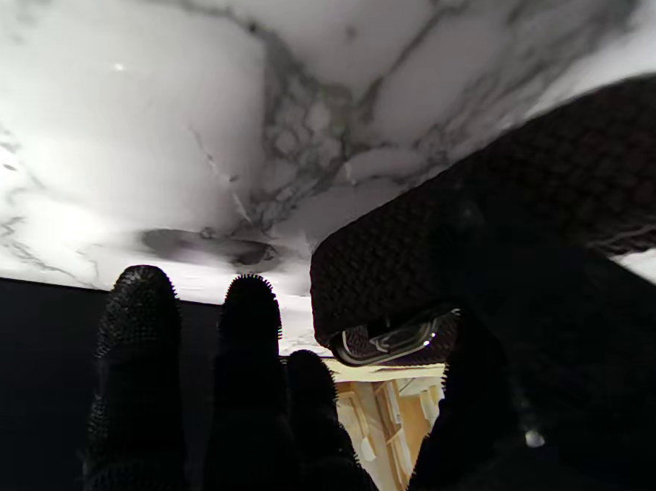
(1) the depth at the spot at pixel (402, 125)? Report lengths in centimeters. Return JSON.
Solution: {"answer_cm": 9.1}
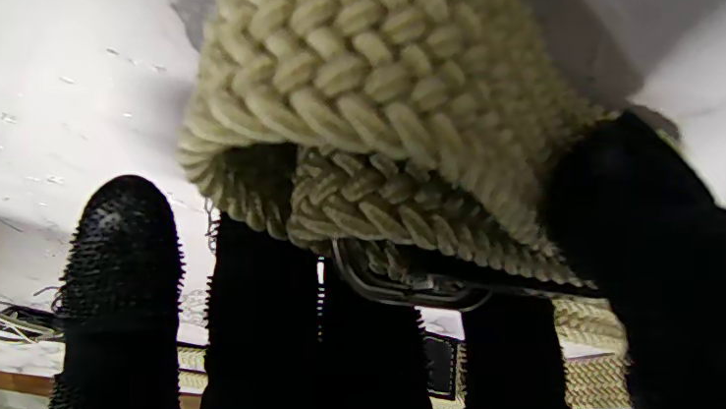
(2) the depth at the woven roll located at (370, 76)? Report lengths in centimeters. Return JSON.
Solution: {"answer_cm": 6.7}
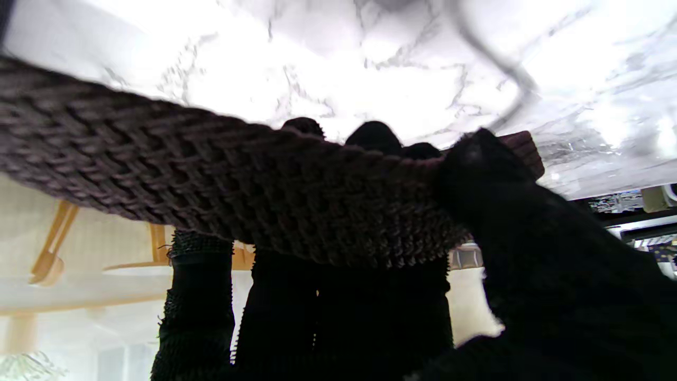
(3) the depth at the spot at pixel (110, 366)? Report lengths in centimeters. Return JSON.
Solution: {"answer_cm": 44.9}
